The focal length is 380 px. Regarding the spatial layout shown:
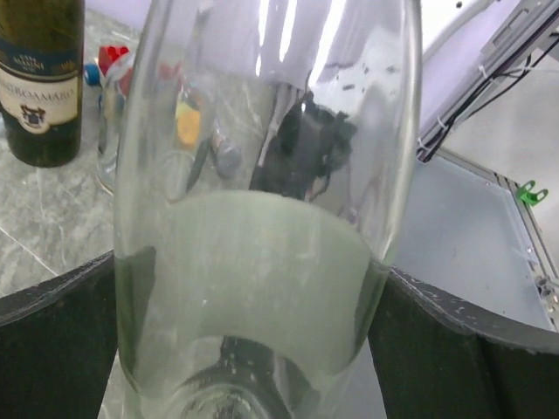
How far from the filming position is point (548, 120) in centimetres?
81.6

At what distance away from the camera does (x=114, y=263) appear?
0.411 feet

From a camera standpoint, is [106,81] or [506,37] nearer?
[106,81]

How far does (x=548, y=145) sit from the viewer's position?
0.853 meters

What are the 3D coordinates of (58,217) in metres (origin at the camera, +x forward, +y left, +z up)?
(0.379, 0.231, -0.009)

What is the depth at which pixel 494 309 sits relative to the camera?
0.583m

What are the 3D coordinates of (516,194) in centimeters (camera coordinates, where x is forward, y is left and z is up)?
(85.9, -52.6, 3.4)

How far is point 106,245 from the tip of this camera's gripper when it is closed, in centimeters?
28.8

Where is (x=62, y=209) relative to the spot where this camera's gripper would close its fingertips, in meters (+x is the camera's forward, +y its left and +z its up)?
(0.239, 0.217, 0.019)

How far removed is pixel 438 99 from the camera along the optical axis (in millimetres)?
699

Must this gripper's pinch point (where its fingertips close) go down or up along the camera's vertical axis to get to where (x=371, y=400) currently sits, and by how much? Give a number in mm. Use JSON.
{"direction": "down", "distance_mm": 183}

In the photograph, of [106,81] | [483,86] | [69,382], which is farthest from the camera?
[483,86]

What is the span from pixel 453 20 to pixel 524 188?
2.060ft

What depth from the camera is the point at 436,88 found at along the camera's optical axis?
68.8 centimetres

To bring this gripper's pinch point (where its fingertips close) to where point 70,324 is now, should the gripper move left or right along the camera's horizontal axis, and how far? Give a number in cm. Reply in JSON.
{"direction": "left", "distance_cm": 4.0}

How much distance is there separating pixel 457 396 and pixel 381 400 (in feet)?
1.220

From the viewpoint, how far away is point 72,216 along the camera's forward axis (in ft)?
1.268

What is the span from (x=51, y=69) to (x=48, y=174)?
132mm

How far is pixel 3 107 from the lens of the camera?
0.354 metres

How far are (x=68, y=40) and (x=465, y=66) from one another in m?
0.610

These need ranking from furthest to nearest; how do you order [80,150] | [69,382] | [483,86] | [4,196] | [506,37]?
[483,86] > [506,37] > [80,150] > [4,196] > [69,382]

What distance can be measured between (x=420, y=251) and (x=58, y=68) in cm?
53.2

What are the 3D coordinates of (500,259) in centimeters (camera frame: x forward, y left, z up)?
(67.5, -38.7, -8.8)

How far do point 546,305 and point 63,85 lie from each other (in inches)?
29.85

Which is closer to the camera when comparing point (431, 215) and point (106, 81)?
point (106, 81)

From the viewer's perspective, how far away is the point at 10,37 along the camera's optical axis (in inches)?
11.58

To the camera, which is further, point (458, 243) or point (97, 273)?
point (458, 243)
